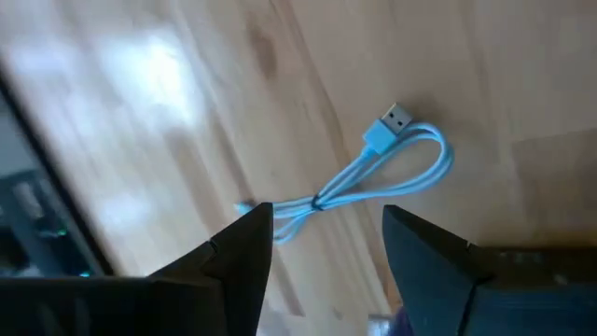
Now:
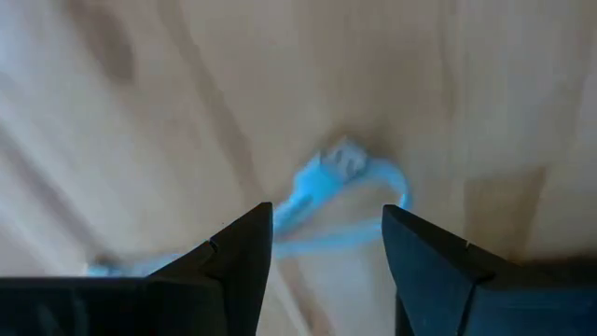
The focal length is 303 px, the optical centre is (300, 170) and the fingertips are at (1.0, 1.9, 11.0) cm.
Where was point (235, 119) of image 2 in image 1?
[329, 99]
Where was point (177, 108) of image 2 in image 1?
[298, 95]
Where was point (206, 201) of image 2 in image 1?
[310, 158]
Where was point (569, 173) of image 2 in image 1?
out of view
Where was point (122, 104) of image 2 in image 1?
[270, 93]
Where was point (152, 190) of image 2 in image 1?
[281, 152]
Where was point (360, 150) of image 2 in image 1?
[406, 114]
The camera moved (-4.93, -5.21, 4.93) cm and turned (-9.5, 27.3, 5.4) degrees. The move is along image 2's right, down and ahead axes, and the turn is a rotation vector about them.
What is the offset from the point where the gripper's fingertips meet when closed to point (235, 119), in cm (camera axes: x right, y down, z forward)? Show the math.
Same point in image 1: (329, 99)
Lens distortion: small
Corrected for the turn = (329, 99) rotated by (9.5, -27.3, -5.4) degrees = (165, 39)
Disparity in y = 39 - 119 = -80 px
Pixels from centre = 39 - 170 = -131 px
Depth = (focal length * move down - pixels from centre * move ahead) / disparity = (303 * (-5.21) - (-131) * 4.93) / (-80) = (-1578.63 - (-645.83)) / (-80) = -932.8 / (-80) = 11.7 cm
Right of the camera = (x - centre x) * depth / focal length = (235 - 300) * 11.7 / 303 = -2.5 cm
Down from the camera = (y - centre y) * depth / focal length = (119 - 170) * 11.7 / 303 = -2.0 cm
From the fingertips = (right, down, depth) - fingertips = (-2.5, -2.0, 11.7) - (1.0, 1.9, 11.0) = (-3.5, -3.9, 0.7) cm
Would the fingertips close on that exact spot? no
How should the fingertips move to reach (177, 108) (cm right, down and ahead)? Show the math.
Same point in image 1: (298, 95)
Lens distortion: small
Corrected for the turn = (298, 95) rotated by (9.5, -27.3, -5.4) degrees = (124, 31)
Disparity in y = 31 - 108 = -77 px
Pixels from centre = 31 - 170 = -139 px
Depth = (focal length * move down - pixels from centre * move ahead) / disparity = (303 * (-5.21) - (-139) * 4.93) / (-77) = (-1578.63 - (-685.27)) / (-77) = -893.36 / (-77) = 11.6 cm
Right of the camera = (x - centre x) * depth / focal length = (177 - 300) * 11.6 / 303 = -4.7 cm
Down from the camera = (y - centre y) * depth / focal length = (108 - 170) * 11.6 / 303 = -2.4 cm
From the fingertips = (right, down, depth) - fingertips = (-4.7, -2.4, 11.6) - (1.0, 1.9, 11.0) = (-5.7, -4.3, 0.6) cm
Would the fingertips close on that exact spot? no
